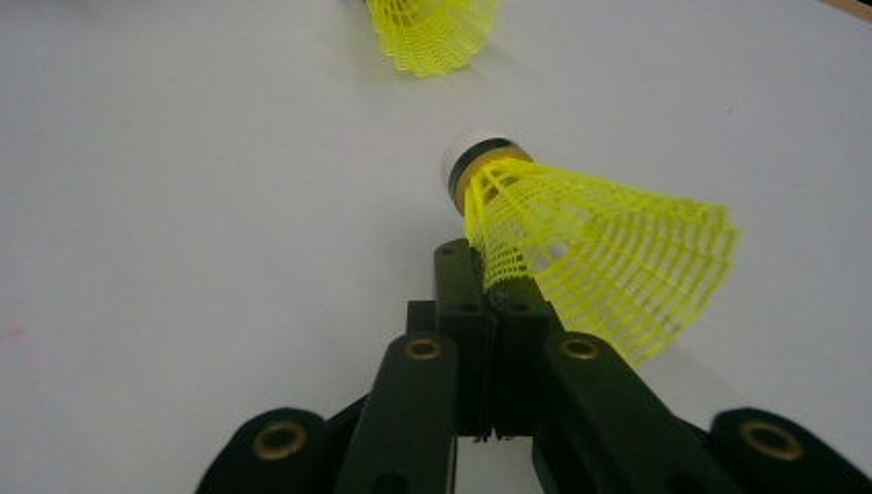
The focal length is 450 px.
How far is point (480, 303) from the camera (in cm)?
8.1
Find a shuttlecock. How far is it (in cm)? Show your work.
Position in the image: (434, 31)
Opposite edges: (381, 38), (486, 38)
Size in the image = 486 - 381 = 105 px
Actual size ≈ 5.5 cm
Distance = focal length * actual size / size in the image = 450 * 5.5 / 105 = 23.6 cm
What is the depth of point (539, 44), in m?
0.252
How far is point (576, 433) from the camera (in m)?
0.060
